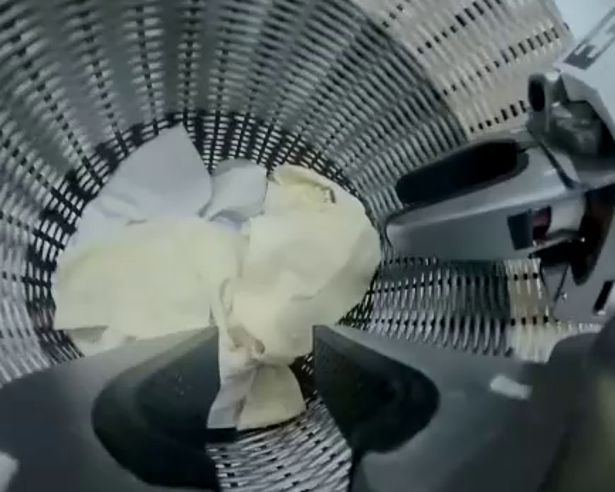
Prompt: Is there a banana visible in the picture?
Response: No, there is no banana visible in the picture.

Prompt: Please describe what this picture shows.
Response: The picture shows a view down into a woven basket holding crumpled white and cream-coloured fabric, with dark gripper fingers at the bottom edge and another robotic gripper reaching in from the right.

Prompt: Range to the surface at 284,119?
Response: 0.214 m.

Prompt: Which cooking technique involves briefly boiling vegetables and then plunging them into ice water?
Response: Blanching

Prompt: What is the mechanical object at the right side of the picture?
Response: A robotic gripper

